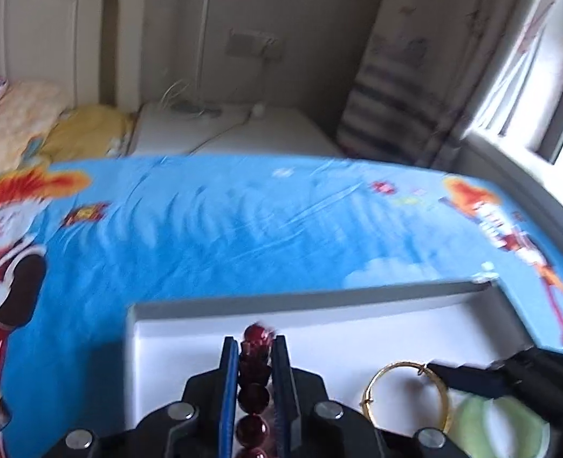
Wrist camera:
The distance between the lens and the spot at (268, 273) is 24 cm.
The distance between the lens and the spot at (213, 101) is 98 cm.
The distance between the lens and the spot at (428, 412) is 17 cm.
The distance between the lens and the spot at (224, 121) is 86 cm.
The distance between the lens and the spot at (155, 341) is 17 cm.
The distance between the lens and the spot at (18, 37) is 61 cm.
